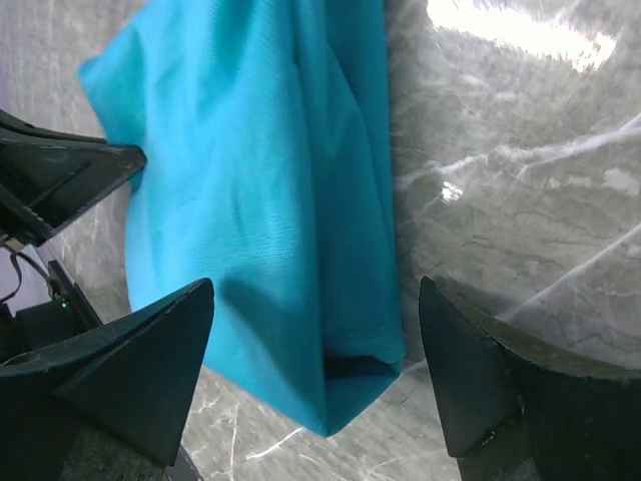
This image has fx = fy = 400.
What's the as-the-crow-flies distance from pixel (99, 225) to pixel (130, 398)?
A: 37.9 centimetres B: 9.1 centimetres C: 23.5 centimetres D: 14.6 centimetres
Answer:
A: 37.9 centimetres
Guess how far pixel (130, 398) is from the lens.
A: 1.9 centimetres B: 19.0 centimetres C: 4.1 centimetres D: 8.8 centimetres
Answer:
D: 8.8 centimetres
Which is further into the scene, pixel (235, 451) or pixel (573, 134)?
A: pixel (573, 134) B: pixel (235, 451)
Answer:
B: pixel (235, 451)
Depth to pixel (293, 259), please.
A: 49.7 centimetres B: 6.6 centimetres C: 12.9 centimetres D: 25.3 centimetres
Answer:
C: 12.9 centimetres
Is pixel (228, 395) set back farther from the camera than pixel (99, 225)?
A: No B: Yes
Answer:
A: No
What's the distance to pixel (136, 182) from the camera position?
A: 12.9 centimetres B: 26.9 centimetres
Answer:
B: 26.9 centimetres
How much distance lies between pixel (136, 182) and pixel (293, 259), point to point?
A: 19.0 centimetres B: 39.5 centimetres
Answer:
A: 19.0 centimetres
